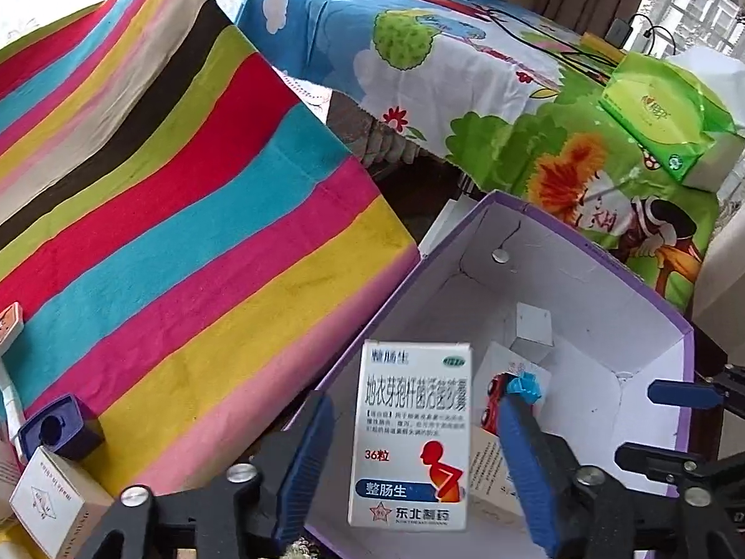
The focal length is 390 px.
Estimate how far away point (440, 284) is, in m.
0.378
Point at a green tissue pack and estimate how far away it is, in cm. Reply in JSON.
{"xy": [664, 117], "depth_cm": 26.5}
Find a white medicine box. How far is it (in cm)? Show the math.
Position in the image: (411, 438)
Endpoints: (354, 431), (471, 439)
Apparent size = √((471 - 354)² + (439 - 431)²) = 117 px
True size ≈ 3.0 cm
Distance from the camera = focal length · true size / apparent size = 390 · 3.0 / 117 = 10.0 cm
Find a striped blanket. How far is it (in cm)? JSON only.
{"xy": [140, 192], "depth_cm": 25.8}
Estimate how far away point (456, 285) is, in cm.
40.6
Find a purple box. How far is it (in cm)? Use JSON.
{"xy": [658, 311], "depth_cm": 31.6}
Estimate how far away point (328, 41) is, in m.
0.402
